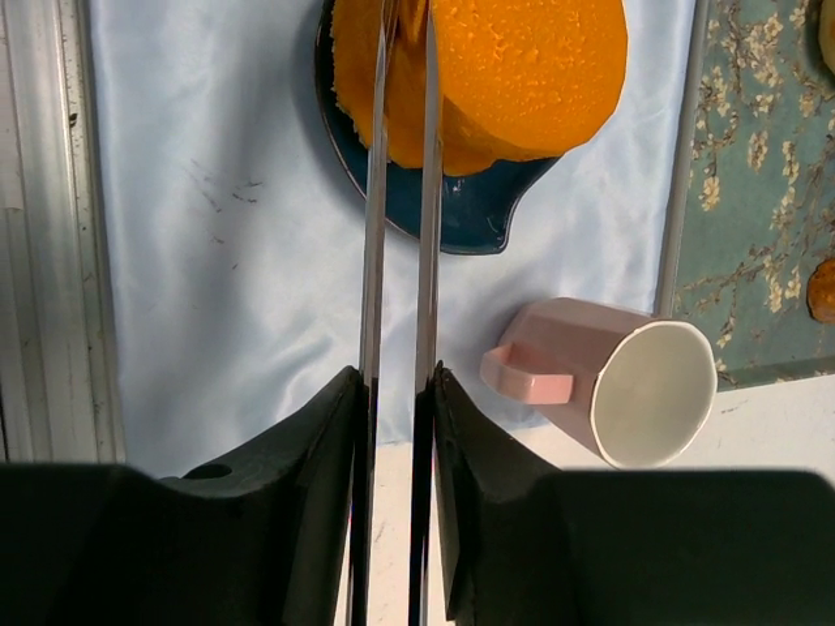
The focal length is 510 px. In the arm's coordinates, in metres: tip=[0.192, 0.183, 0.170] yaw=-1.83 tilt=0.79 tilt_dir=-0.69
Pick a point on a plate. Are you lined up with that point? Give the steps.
Plate: pixel (470, 215)
Where the gripper would land, going straight down: (300, 302)
Offset right in the picture ≈ 0.092 m
Offset up in the picture ≈ 0.049 m
Picture right, in the arm's axes = (cos(yaw), sin(yaw)) = (cos(-1.83), sin(-1.83)) = (-0.256, -0.967)
Picture up, in the arm's axes = (-sin(yaw), cos(yaw)) = (0.967, -0.256)
Move = offset right × picture right + offset up × picture up = 0.092 × (-0.256, -0.967) + 0.049 × (0.967, -0.256) = (0.024, -0.102) m
Goal = tip + move = (0.192, 0.183) + (0.024, -0.102) = (0.216, 0.081) m
Distance to move = √(0.024² + (-0.102)²) = 0.105 m
Lined up (within 0.02 m)? 0.105 ≥ 0.02, so no
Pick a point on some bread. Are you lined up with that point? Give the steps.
Bread: pixel (522, 78)
Where the gripper would land, going straight down: (300, 302)
Offset right in the picture ≈ 0.062 m
Offset up in the picture ≈ 0.097 m
Picture right, in the arm's axes = (cos(yaw), sin(yaw)) = (cos(-1.83), sin(-1.83)) = (-0.256, -0.967)
Picture up, in the arm's axes = (-sin(yaw), cos(yaw)) = (0.967, -0.256)
Move = offset right × picture right + offset up × picture up = 0.062 × (-0.256, -0.967) + 0.097 × (0.967, -0.256) = (0.078, -0.085) m
Goal = tip + move = (0.192, 0.183) + (0.078, -0.085) = (0.270, 0.098) m
Distance to move = √(0.078² + (-0.085)²) = 0.115 m
Lined up (within 0.02 m)? 0.115 ≥ 0.02, so no
